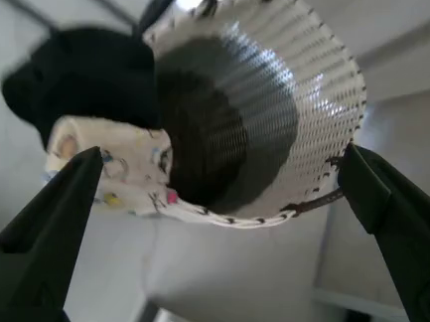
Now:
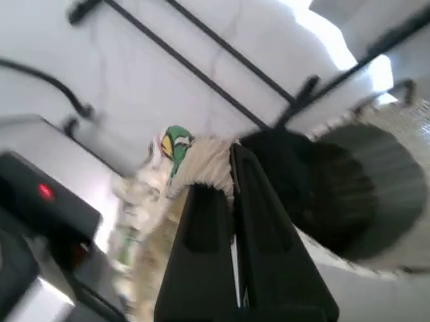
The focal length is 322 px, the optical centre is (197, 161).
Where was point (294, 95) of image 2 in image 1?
[137, 19]
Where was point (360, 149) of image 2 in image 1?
[222, 74]
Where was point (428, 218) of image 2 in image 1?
[301, 144]
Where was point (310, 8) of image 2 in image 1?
out of view
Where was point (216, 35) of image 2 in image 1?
out of view
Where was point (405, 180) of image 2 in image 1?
[273, 106]
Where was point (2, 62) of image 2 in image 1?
out of view
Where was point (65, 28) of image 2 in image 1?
out of view
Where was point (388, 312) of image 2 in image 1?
[269, 250]
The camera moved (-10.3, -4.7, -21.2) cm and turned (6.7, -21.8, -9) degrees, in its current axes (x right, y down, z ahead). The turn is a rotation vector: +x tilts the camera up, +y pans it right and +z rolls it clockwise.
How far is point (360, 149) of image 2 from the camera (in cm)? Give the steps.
Match in image 1: (222, 74)
Lens distortion: small
With the camera's turn undone = (222, 74) rotated by (-6.7, 21.8, 9) degrees = (365, 122)
Shift in y = 122 - 149 = -27 px
Pixels from centre = 122 - 161 = -39 px
Depth = (focal length * move down - pixels from centre * move ahead) / shift = (322 * (-4.7) - (-39) * (-21.2)) / (-27) = (-1513.4 - 826.8) / (-27) = -2340.2 / (-27) = 86.7 cm
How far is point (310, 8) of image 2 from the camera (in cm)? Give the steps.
Match in image 1: out of view, so can't triangulate
Estimated depth: about 108.1 cm
